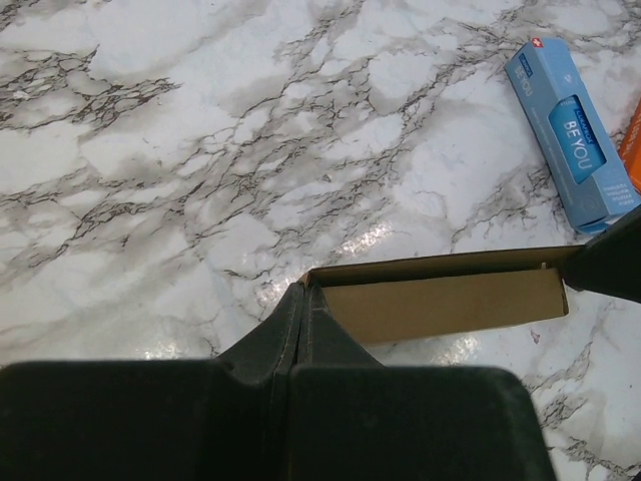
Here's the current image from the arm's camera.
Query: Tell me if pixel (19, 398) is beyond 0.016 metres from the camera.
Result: Yes
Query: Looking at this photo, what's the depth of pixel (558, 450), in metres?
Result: 0.251
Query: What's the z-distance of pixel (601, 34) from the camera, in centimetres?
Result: 40.3
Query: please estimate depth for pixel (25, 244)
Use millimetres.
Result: 211
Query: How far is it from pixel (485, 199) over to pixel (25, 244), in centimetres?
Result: 30.1
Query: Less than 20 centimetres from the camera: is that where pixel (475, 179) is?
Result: No
